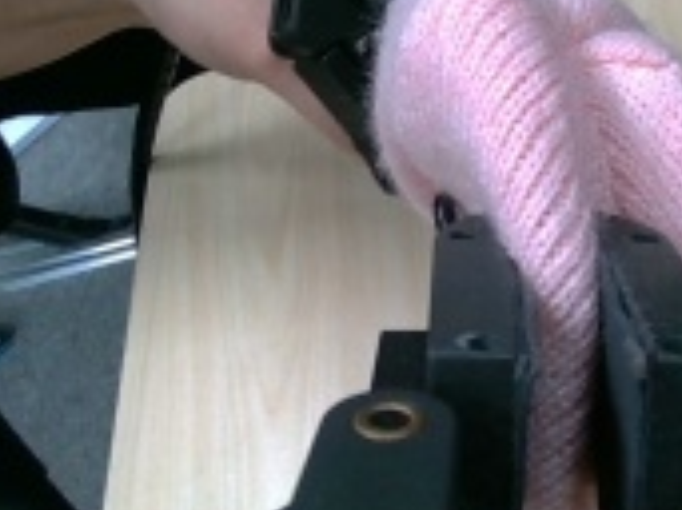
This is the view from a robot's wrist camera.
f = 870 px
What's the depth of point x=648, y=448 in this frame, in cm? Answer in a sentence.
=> Point x=648, y=448 appears at a camera distance of 7.3 centimetres.
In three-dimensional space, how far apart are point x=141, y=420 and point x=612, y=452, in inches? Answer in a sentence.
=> The actual distance between point x=141, y=420 and point x=612, y=452 is close to 11.3 inches.
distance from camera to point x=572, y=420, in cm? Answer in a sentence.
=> The camera is separated from point x=572, y=420 by 8.9 centimetres.
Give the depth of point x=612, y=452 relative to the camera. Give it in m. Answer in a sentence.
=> The distance from the camera to point x=612, y=452 is 0.083 metres.
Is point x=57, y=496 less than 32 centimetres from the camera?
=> no
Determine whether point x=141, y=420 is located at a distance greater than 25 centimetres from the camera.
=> yes
